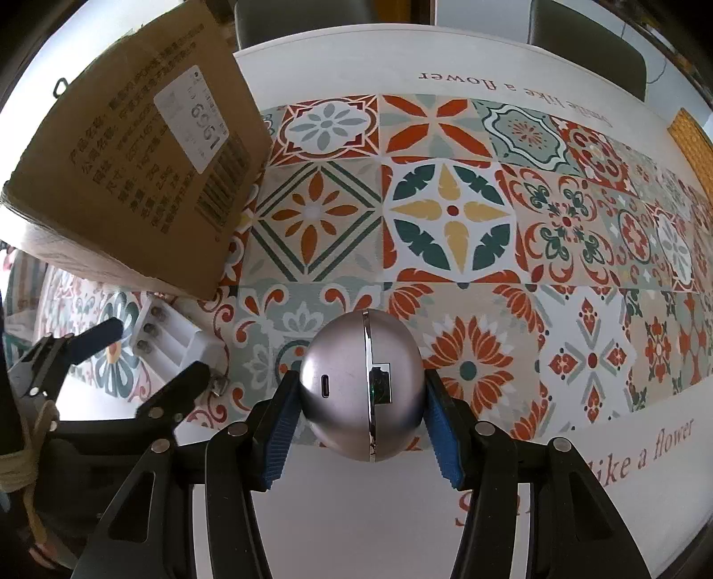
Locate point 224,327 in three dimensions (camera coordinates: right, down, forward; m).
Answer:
(-0.085, 0.013, 0.156)

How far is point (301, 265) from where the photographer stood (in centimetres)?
16.1

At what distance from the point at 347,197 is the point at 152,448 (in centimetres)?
17.1

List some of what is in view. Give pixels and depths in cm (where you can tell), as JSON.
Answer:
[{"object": "silver ball", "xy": [362, 382], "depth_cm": 9.7}, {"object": "tile-patterned cloth", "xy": [445, 232], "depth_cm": 15.8}, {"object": "white table", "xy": [356, 67]}]

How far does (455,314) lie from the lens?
0.14 metres

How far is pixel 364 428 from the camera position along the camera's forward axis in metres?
0.10

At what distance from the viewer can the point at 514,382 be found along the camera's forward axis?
13.0 cm

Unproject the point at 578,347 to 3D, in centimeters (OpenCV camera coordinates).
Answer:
(13.4, 2.5, 12.9)

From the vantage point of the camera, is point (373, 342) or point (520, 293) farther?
point (520, 293)

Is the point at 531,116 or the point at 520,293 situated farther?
the point at 531,116

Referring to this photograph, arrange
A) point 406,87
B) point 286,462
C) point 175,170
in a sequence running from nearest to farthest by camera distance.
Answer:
point 175,170, point 286,462, point 406,87

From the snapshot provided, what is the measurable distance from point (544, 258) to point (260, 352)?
0.608ft

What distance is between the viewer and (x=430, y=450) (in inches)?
4.97

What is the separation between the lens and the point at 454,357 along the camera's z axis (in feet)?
0.45

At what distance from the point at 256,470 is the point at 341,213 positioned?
0.493 ft

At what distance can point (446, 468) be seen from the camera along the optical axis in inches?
2.95

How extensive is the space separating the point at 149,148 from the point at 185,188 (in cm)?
3.4

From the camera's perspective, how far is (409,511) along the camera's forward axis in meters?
0.12
